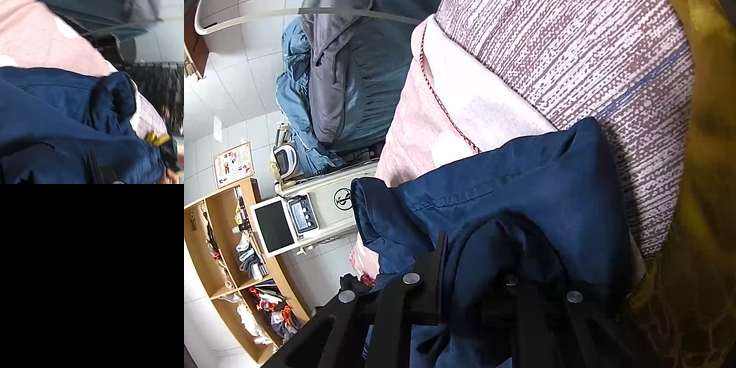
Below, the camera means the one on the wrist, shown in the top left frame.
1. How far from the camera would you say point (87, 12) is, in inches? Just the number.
27.0
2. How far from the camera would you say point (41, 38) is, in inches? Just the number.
9.9
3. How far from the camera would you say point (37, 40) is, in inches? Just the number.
9.7
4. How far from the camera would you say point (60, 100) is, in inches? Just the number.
10.1
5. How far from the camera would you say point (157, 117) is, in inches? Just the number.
29.8
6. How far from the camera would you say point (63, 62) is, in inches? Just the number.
11.4
